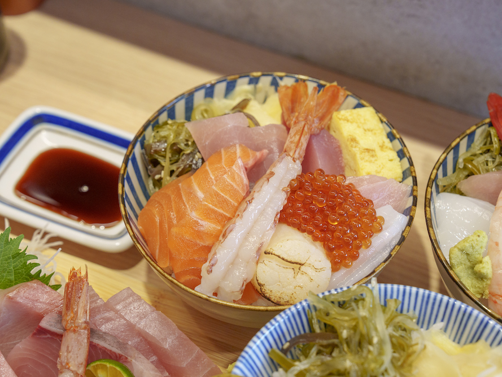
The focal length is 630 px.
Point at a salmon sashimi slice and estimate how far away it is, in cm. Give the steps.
Location: (196, 211)
Edges: (158, 264), (245, 146)
Size in pixels = √((245 - 158)² + (264 - 146)²) = 147 px
Actual size ≈ 7.3 cm
Distance = focal length × actual size / size in pixels = 630 × 7.3 / 147 = 31.3 cm
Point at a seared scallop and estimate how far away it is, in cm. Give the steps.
Location: (291, 267)
Edges: (266, 298), (313, 241)
Size in pixels = √((313 - 266)² + (298 - 241)²) = 74 px
Actual size ≈ 3.4 cm
Distance = focal length × actual size / size in pixels = 630 × 3.4 / 74 = 28.9 cm
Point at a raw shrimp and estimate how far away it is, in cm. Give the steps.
Location: (266, 193)
Edges: (215, 295), (331, 85)
Size in pixels = √((331 - 215)² + (295 - 85)²) = 240 px
Actual size ≈ 11.5 cm
Distance = focal length × actual size / size in pixels = 630 × 11.5 / 240 = 30.2 cm
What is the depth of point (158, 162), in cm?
35.1
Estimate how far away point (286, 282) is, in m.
0.286
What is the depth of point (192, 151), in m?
0.356
